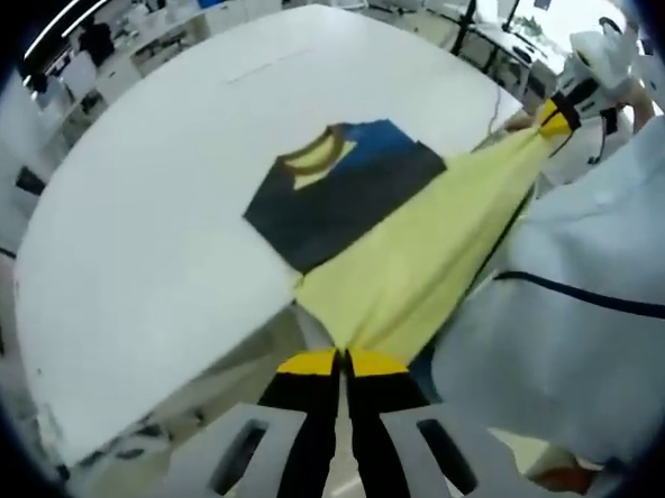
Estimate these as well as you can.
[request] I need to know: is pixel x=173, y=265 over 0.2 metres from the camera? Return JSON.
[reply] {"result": true}
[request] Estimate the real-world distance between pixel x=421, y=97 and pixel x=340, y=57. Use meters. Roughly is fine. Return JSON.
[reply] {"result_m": 0.28}
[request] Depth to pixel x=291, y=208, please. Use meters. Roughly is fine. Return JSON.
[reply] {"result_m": 0.37}
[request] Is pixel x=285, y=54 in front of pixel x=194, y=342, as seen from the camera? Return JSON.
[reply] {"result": false}
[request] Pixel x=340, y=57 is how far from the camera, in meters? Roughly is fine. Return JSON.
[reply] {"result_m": 0.53}
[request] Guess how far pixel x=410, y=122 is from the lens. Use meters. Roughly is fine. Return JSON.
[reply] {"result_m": 0.43}
